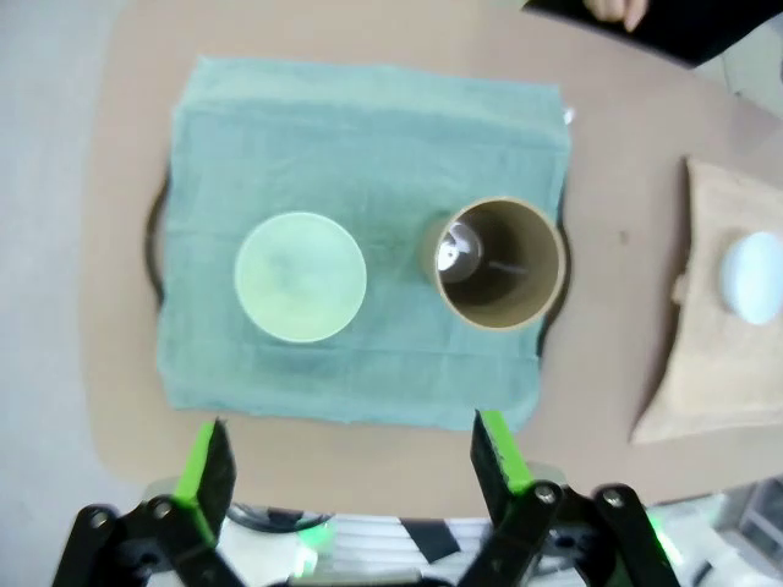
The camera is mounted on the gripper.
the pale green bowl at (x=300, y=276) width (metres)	0.117
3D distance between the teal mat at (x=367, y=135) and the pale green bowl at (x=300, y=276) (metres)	0.148
